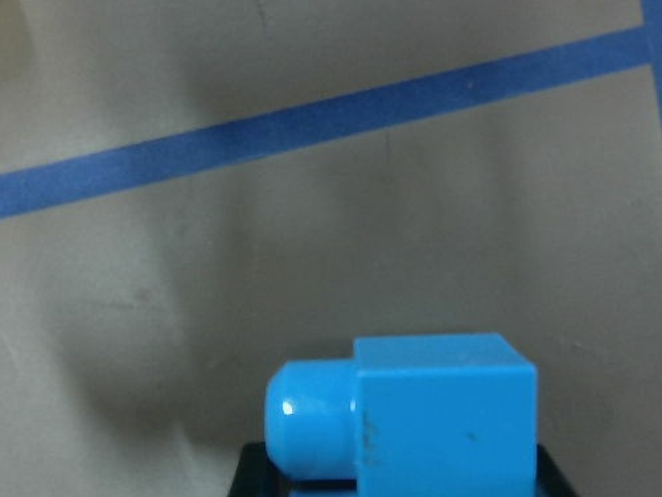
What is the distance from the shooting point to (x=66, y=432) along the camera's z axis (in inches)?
6.05

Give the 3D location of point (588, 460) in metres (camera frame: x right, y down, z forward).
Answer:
(0.071, 0.058, 0.165)

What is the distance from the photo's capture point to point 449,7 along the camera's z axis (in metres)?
0.15

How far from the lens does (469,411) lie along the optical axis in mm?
126

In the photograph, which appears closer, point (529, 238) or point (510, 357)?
point (510, 357)

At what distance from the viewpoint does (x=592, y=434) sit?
0.16m

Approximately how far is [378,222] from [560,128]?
0.05 m

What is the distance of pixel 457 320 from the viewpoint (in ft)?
0.52

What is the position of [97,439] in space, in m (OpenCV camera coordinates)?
(-0.058, 0.047, 0.154)

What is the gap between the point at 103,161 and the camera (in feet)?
0.48

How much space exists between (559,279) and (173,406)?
104 mm

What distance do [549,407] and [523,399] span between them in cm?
4.3

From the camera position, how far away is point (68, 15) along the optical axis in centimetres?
14.3

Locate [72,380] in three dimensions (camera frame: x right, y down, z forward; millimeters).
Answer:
(-63, 32, 152)

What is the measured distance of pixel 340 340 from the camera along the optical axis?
0.513 feet

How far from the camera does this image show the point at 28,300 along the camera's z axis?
0.490 ft

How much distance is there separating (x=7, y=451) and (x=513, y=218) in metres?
0.14

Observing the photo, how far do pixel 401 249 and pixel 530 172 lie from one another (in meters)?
0.04

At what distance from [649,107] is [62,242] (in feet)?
0.49

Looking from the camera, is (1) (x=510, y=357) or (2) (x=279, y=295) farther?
(2) (x=279, y=295)
